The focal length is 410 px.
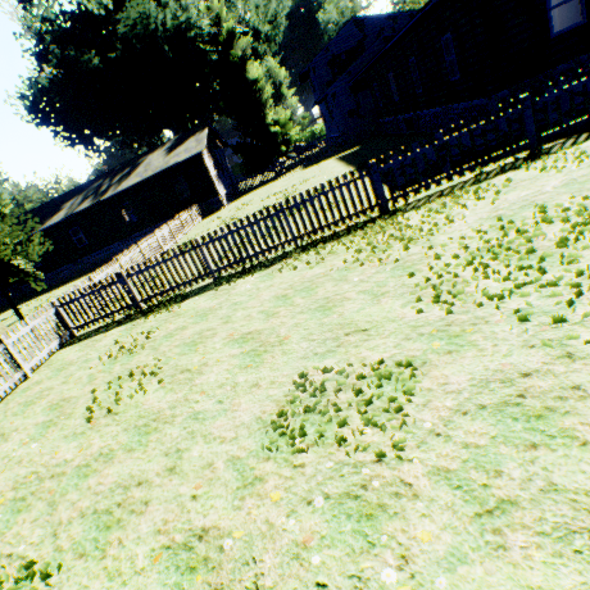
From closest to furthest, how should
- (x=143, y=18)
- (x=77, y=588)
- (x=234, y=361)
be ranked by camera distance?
(x=77, y=588) → (x=234, y=361) → (x=143, y=18)

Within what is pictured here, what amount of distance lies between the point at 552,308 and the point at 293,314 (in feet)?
12.1

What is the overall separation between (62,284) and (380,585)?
35.7 metres

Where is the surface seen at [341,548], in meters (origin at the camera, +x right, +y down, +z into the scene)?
(0.32, 1.78, 2.80)

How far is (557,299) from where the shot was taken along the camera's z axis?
4.68 m

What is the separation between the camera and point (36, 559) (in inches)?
146

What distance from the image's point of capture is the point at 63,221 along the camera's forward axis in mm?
32917

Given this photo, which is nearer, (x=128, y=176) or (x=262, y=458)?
(x=262, y=458)

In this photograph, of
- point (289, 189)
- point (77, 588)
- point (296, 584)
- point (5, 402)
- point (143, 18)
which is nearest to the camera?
point (296, 584)

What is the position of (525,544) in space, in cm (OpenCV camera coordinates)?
(135, 148, 247)

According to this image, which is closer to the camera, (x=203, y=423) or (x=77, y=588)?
(x=77, y=588)

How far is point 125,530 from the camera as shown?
3675 mm

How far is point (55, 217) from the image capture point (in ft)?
107

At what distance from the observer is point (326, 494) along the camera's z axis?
328 centimetres

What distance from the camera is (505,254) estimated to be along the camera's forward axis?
600cm

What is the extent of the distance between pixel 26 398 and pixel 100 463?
508 cm

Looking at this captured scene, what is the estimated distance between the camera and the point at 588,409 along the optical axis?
10.6ft

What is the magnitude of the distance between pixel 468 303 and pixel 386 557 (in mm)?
3430

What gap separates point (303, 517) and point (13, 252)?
15316mm

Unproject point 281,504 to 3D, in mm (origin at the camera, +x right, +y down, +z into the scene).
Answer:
(-119, 1772, 3337)

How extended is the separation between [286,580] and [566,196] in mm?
7256

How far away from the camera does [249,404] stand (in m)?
4.95

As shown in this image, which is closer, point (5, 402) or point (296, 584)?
point (296, 584)
